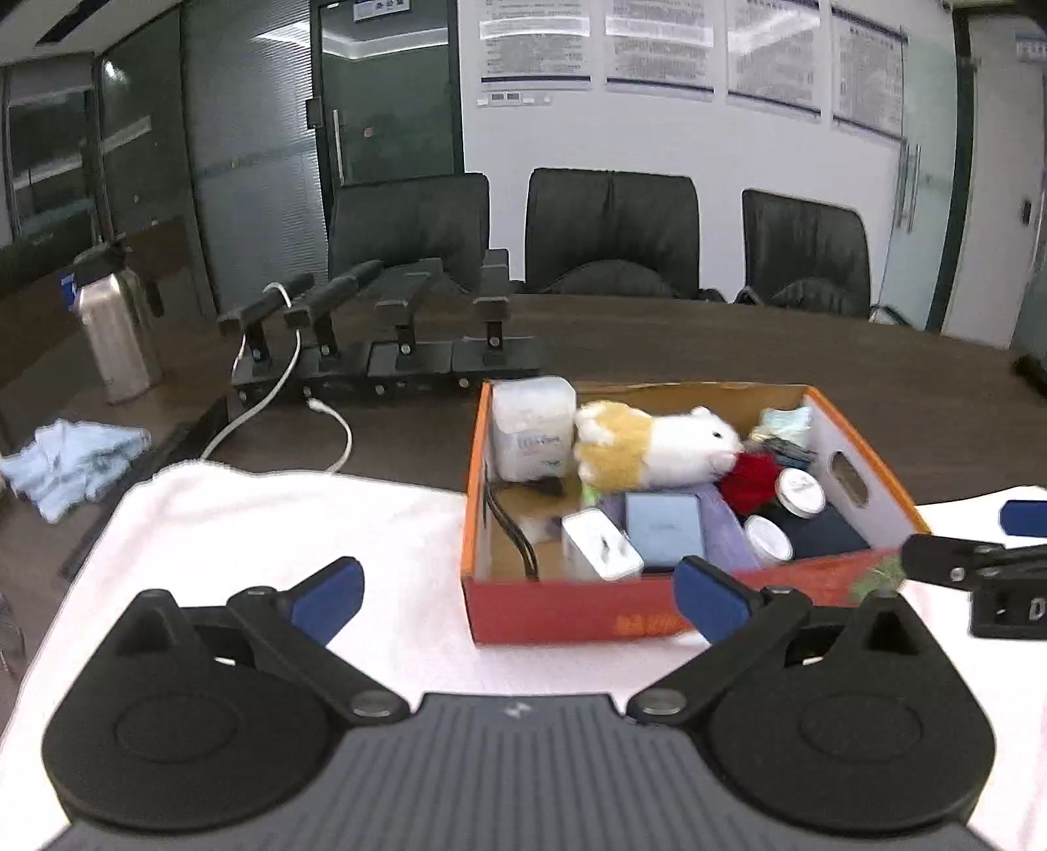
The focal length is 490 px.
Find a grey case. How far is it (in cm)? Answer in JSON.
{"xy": [665, 527], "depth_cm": 30.7}
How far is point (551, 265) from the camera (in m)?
1.252
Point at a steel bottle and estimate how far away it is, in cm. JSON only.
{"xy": [122, 334], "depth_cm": 56.8}
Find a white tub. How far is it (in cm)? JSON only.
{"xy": [532, 426], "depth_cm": 38.3}
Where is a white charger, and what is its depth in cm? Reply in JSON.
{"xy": [599, 547], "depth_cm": 28.2}
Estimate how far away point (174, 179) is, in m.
2.478
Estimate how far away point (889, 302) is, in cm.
241.8
